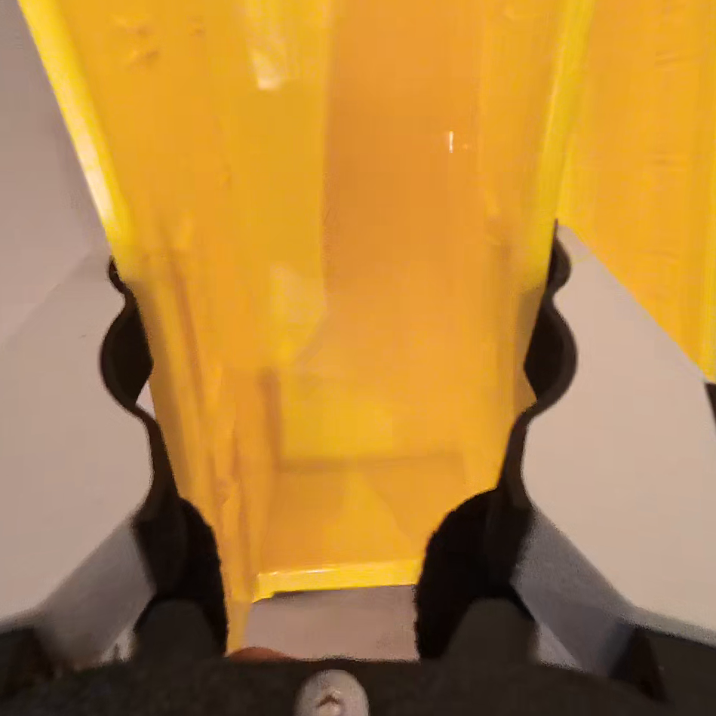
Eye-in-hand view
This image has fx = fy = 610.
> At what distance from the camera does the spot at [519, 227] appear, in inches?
4.8 inches
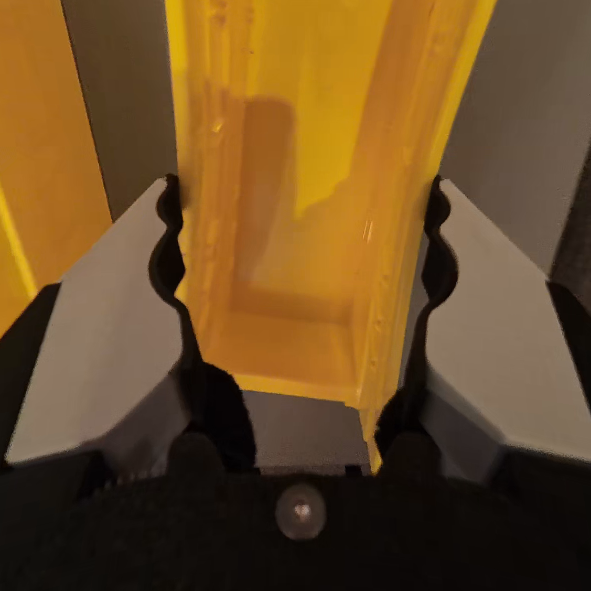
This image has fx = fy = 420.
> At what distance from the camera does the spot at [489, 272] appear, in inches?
3.5 inches
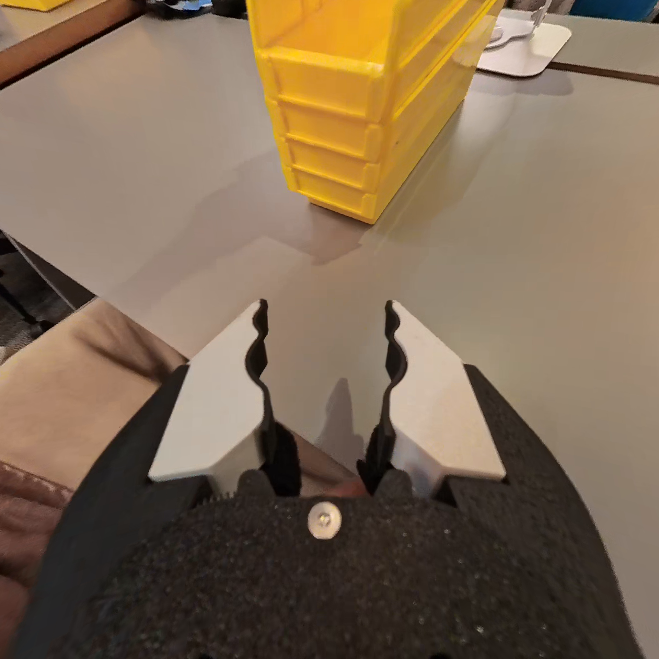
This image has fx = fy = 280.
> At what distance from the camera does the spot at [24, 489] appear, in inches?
9.4 inches
